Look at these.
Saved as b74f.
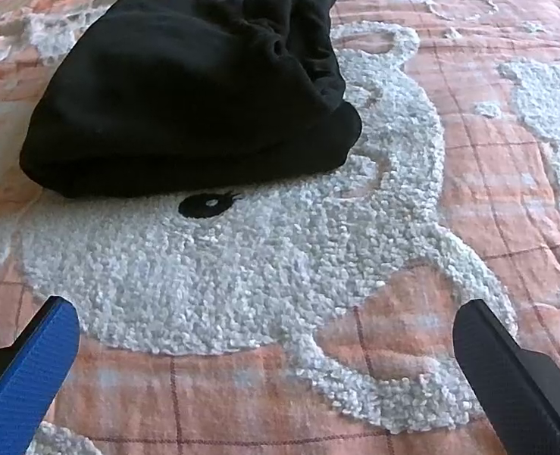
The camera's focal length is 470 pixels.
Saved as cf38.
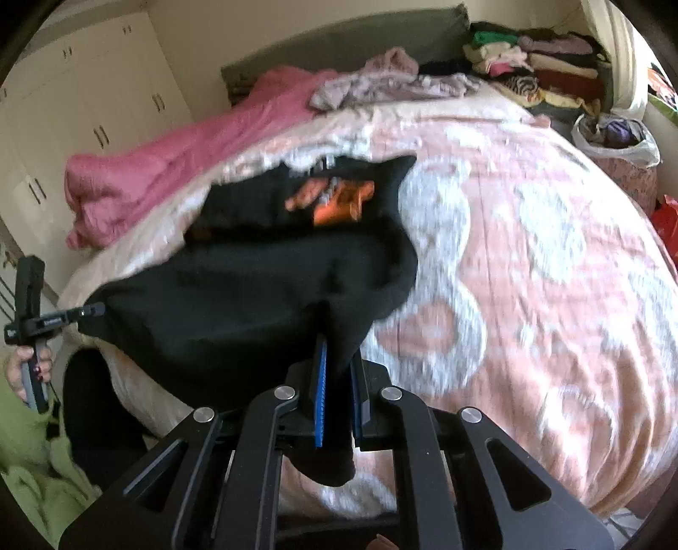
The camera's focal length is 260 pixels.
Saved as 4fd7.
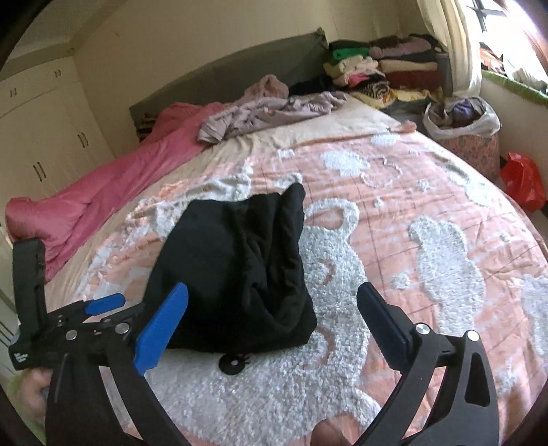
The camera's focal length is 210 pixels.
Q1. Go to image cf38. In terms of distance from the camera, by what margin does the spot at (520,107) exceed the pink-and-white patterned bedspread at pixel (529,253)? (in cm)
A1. 39 cm

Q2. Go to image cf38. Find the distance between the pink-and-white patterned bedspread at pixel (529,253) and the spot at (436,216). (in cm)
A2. 11 cm

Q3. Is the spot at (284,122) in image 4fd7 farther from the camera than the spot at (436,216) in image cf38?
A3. Yep

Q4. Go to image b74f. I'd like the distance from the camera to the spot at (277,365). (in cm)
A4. 18 cm

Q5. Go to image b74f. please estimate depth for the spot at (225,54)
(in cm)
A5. 25 cm

